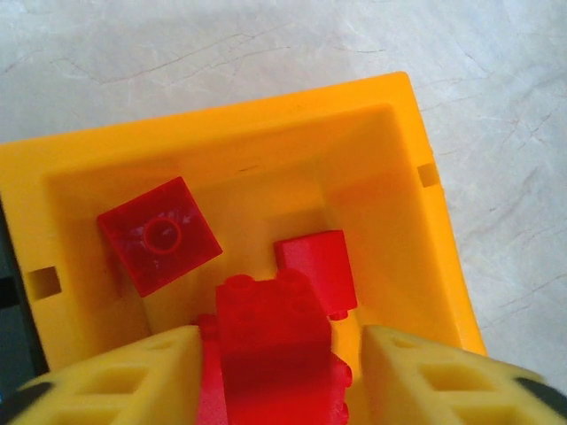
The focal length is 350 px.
- With depth held fixed, what translation aligns the gripper with the yellow-orange bin located at 221,119 in mm? A rough figure will do.
- 16 mm to the left / 54 mm up
- How far does the arm still need to advance before the fingertips are even with the yellow-orange bin located at 221,119 in mm? A rough figure will do.
- 30 mm
